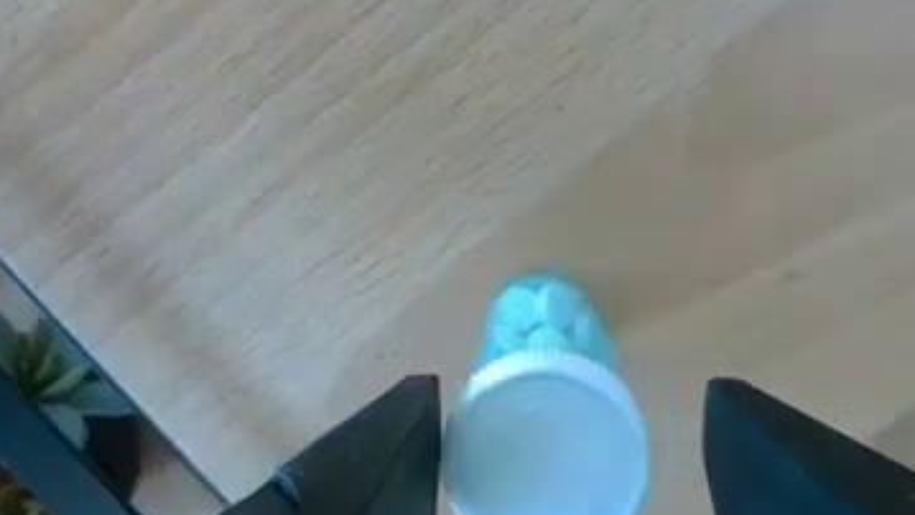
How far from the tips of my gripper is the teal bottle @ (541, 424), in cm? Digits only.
1.3
